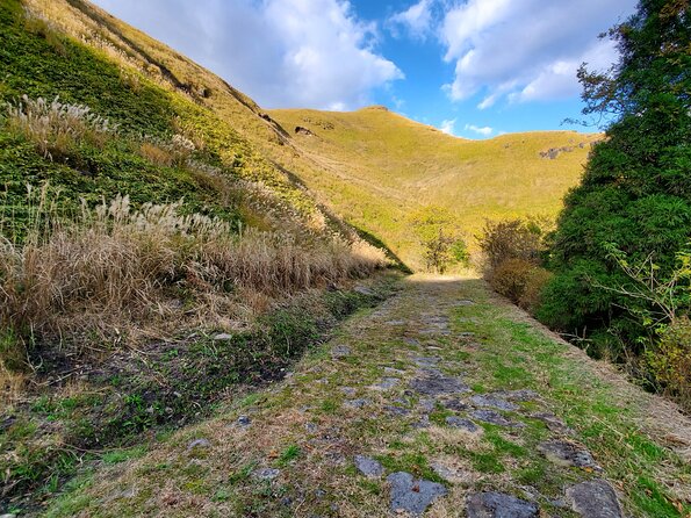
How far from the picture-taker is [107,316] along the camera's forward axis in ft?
10.1

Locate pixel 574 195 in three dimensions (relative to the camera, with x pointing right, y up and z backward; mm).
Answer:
(4444, 1229, -5950)

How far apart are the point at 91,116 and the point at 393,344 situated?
683cm

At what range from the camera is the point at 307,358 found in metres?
3.75

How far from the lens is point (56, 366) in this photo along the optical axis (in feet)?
8.20

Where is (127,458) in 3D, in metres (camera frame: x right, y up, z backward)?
(-1.30, -1.19, -1.97)

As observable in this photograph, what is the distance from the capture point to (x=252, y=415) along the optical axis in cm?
242

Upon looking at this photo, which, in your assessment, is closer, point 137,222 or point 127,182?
point 137,222

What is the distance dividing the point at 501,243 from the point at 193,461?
13.0 metres

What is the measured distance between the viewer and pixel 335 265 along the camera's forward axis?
25.8 ft

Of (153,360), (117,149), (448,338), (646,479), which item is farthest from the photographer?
(117,149)

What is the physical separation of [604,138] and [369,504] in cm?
705

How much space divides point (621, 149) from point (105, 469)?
23.3 ft

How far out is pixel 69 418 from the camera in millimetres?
2132

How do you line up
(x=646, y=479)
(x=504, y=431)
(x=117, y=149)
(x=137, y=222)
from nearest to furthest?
(x=646, y=479), (x=504, y=431), (x=137, y=222), (x=117, y=149)

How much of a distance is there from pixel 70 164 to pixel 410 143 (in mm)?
65654

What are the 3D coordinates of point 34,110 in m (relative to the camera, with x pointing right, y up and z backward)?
(-4.91, 2.35, -5.32)

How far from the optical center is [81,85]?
8.30m

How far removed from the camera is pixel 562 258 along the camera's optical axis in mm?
5593

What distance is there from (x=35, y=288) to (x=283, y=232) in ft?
15.8

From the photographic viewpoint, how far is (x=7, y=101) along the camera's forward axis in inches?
216

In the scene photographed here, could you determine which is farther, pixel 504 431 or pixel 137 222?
pixel 137 222
